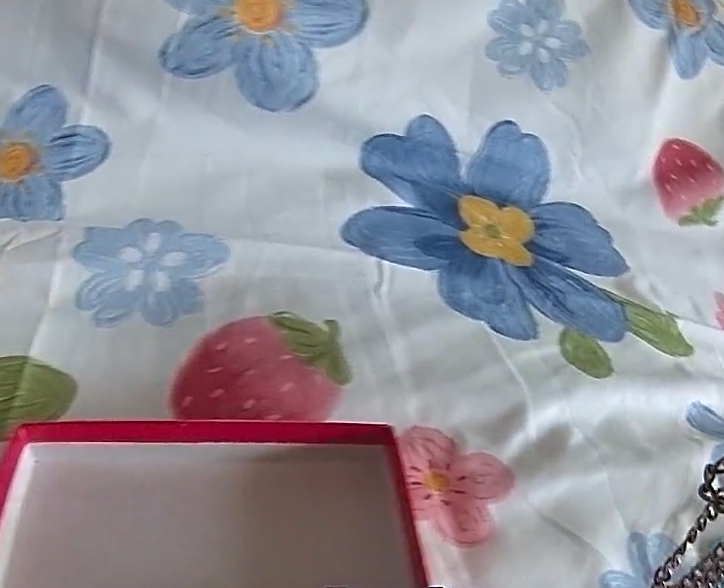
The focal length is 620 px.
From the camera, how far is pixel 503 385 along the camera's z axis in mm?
411

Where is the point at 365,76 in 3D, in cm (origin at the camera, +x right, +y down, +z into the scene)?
(0.2, -20.1, 54.0)

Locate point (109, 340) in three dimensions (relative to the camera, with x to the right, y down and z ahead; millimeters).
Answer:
(-172, 25, 397)

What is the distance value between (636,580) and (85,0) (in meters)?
0.578

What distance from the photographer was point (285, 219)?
1.682ft

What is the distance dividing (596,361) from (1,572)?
1.443 feet

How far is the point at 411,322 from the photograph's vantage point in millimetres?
449

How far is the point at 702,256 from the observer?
0.670 metres

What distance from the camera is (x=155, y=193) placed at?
19.15 inches

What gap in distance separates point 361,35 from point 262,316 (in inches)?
10.99

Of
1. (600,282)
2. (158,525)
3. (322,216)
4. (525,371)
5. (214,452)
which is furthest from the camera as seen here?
(600,282)

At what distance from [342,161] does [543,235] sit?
0.206 metres

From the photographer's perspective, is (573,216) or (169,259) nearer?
(169,259)

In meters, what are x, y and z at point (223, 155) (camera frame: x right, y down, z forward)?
(-0.118, -0.124, 0.521)

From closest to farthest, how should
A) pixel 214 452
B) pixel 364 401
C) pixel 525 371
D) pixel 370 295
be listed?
pixel 214 452
pixel 364 401
pixel 525 371
pixel 370 295

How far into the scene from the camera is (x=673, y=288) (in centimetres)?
60.9

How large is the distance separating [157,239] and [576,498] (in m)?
0.343

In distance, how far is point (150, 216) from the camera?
47.3 centimetres

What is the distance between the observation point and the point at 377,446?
0.338 m

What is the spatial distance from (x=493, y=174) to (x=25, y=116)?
43.8 centimetres

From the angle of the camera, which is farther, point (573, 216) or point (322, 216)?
point (573, 216)

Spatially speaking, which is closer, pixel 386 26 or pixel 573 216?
pixel 386 26

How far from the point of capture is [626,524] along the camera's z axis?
339 mm
